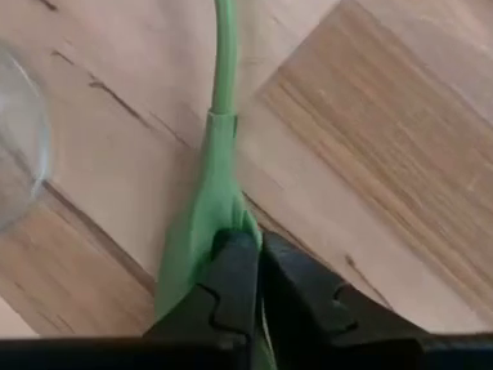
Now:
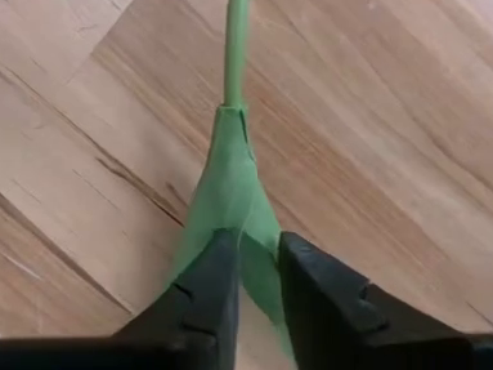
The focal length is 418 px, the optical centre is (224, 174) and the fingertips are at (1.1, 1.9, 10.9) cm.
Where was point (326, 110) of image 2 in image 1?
out of view
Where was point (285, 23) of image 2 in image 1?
out of view
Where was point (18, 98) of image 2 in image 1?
[158, 146]
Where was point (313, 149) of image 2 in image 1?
out of view
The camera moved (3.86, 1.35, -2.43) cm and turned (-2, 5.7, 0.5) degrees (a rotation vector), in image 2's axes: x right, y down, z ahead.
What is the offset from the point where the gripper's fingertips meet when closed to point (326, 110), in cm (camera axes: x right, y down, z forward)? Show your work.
In image 1: out of view, so can't triangulate
Depth ≈ 12.2 cm
Right of the camera = (x - centre x) * depth / focal length = (326 - 224) * 12.2 / 418 = 3.0 cm
Down from the camera = (y - centre y) * depth / focal length = (110 - 174) * 12.2 / 418 = -1.9 cm
From the fingertips = (right, down, depth) - fingertips = (3.0, -1.9, 12.2) - (1.1, 1.9, 10.9) = (1.9, -3.8, 1.3) cm
Between the fingers? no
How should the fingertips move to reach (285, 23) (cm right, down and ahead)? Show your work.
In image 1: out of view, so can't triangulate
Depth ≈ 11.9 cm
Right of the camera = (x - centre x) * depth / focal length = (285 - 224) * 11.9 / 418 = 1.7 cm
Down from the camera = (y - centre y) * depth / focal length = (23 - 174) * 11.9 / 418 = -4.3 cm
From the fingertips = (right, down, depth) - fingertips = (1.7, -4.3, 11.9) - (1.1, 1.9, 10.9) = (0.6, -6.2, 1.0) cm
Between the fingers? no
